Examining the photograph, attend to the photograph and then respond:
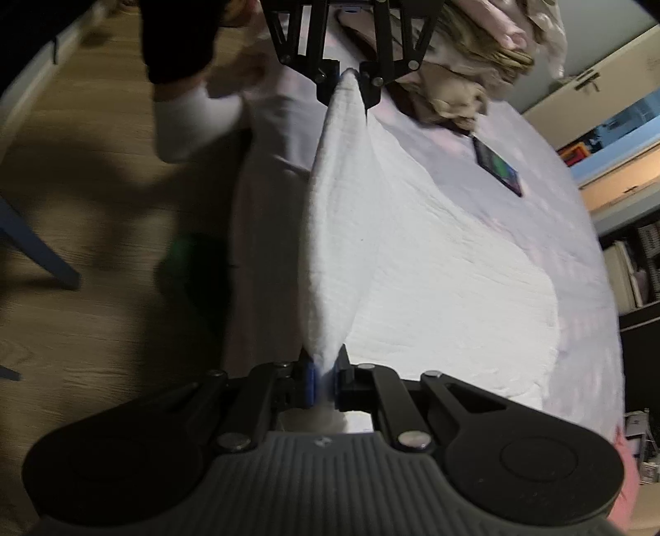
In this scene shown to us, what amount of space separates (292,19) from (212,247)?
0.477m

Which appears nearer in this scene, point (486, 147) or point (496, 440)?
point (496, 440)

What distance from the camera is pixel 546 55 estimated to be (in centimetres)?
32.8

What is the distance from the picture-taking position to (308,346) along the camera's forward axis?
0.118 m

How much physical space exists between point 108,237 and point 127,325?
21.1 cm

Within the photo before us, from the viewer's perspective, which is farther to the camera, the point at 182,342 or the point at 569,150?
the point at 569,150

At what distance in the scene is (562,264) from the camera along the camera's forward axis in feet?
2.010

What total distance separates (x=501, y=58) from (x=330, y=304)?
462 millimetres

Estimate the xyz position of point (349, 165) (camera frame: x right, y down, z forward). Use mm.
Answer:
(11, -55, 145)

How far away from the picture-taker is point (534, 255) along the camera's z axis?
20.01 inches

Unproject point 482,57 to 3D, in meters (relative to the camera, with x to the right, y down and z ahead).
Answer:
(0.230, -0.327, 0.331)

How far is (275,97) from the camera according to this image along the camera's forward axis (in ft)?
1.137

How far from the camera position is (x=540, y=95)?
164.3cm

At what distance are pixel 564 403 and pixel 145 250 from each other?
95.8cm

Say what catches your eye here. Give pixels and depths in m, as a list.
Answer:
- dark phone (497, 167): 0.526 m
- wooden floor (83, 330): 0.490 m

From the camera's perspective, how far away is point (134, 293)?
0.573 meters

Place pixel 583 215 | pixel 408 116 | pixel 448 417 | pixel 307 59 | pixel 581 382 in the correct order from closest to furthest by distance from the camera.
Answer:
pixel 448 417 < pixel 307 59 < pixel 408 116 < pixel 581 382 < pixel 583 215

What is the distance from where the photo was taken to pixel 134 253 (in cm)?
60.0
